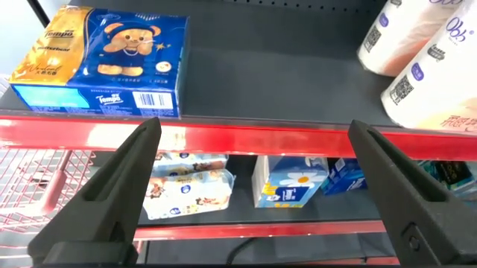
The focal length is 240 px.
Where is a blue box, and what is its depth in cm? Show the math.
Position in the image: (112, 59)
Edge pixels: (25, 55), (181, 69)
Span in pixels = √((181 - 25)² + (69 - 55)²) = 157 px
Physical span ≈ 15.9 cm
Depth = focal length · physical span / span in pixels = 240 · 15.9 / 157 = 24.3 cm
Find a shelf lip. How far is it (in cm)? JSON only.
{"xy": [246, 138], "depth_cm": 30.2}
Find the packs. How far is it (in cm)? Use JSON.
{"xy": [425, 67], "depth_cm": 27.0}
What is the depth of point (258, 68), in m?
0.36
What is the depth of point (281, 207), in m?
0.67
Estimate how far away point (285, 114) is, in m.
0.31
